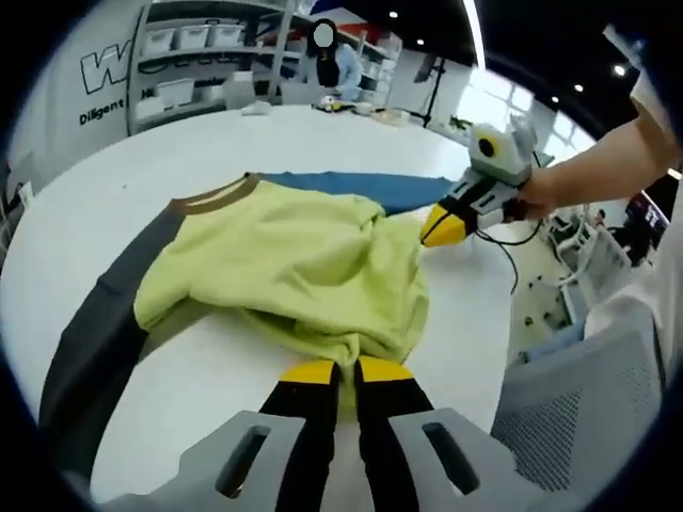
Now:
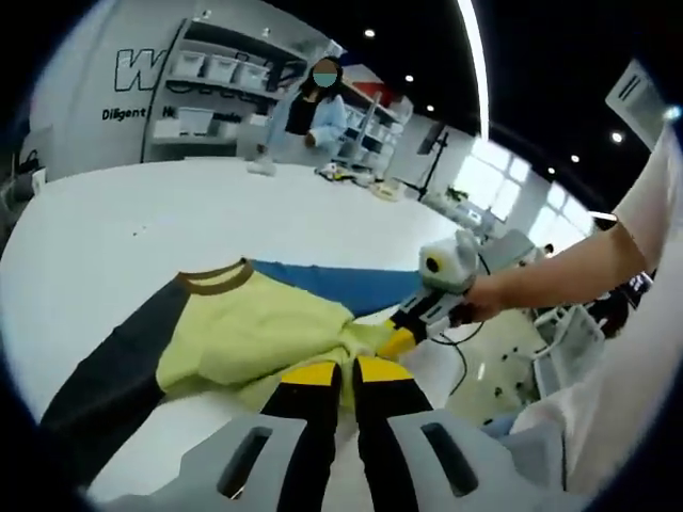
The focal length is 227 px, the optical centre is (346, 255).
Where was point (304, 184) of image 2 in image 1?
[301, 118]
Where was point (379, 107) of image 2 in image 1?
[366, 45]
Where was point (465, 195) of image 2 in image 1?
[470, 124]
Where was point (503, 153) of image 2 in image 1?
[503, 82]
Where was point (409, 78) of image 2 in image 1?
[393, 14]
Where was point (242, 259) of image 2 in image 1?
[246, 174]
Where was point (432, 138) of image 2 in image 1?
[427, 68]
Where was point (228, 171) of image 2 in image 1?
[220, 119]
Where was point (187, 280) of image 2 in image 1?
[181, 204]
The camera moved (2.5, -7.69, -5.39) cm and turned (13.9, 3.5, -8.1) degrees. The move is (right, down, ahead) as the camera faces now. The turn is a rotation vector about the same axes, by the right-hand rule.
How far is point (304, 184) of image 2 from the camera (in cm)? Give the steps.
Same point in image 1: (301, 118)
Lens distortion: too large to triangulate
Estimated depth ~ 99.5 cm
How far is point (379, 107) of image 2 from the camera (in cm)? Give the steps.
Same point in image 1: (366, 45)
Lens distortion: too large to triangulate
Estimated depth ~ 331.3 cm
